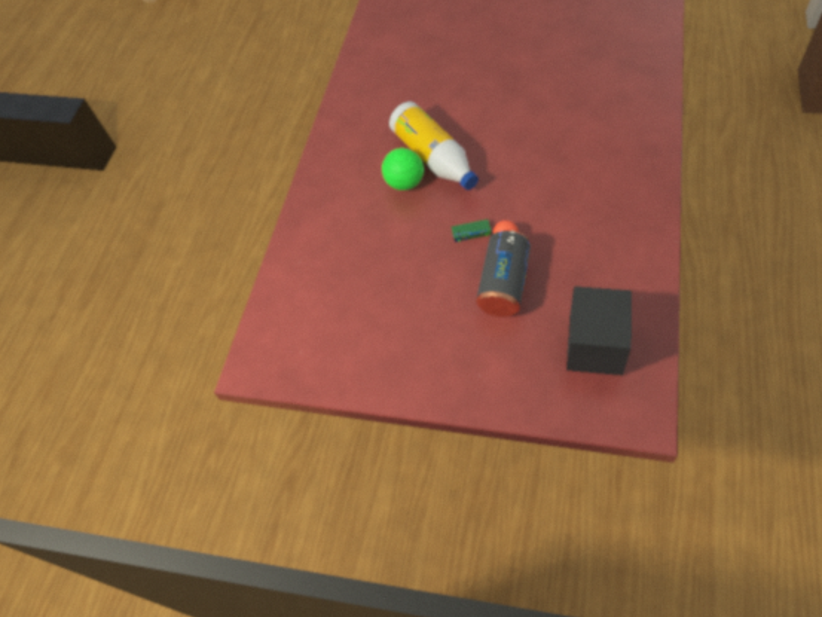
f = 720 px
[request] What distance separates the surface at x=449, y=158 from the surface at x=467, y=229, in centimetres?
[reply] 12.8 centimeters.
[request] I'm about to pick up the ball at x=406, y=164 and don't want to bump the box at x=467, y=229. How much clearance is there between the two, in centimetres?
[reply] 10.2 centimeters.
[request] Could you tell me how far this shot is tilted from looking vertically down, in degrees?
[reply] 32°.
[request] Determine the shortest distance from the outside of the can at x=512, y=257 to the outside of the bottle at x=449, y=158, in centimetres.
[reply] 11.8 centimeters.
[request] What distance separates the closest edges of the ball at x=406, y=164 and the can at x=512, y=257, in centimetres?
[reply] 17.6 centimeters.
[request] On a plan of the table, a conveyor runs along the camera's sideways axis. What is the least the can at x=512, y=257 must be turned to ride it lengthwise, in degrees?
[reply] 77°.
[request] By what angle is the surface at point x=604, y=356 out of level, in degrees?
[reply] 90°.
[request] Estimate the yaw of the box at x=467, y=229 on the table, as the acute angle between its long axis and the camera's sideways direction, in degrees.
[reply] 10°.
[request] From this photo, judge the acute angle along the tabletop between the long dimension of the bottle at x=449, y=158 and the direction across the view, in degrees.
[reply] 55°.
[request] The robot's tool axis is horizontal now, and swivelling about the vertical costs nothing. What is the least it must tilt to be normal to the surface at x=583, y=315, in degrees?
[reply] 90°.
